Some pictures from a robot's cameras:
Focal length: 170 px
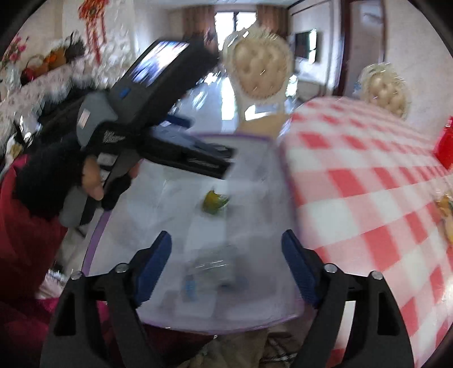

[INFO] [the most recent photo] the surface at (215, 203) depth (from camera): 13.5 in
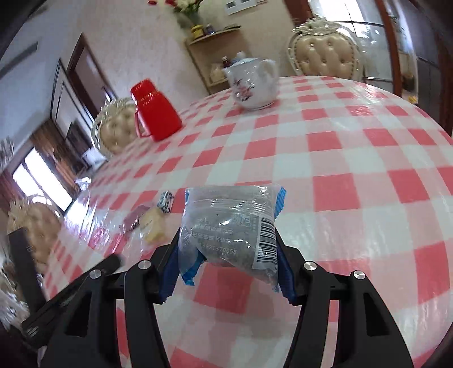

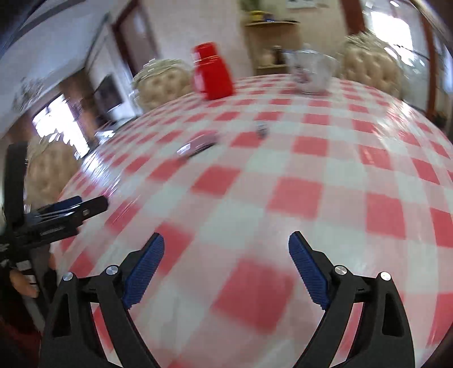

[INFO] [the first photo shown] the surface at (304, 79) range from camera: 96.1 in
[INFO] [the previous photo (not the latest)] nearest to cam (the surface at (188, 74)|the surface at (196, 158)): the surface at (196, 158)
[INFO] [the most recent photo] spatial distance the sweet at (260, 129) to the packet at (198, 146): 5.0 in
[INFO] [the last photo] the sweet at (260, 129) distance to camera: 12.8 in
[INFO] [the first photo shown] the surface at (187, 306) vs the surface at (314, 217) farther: the surface at (187, 306)
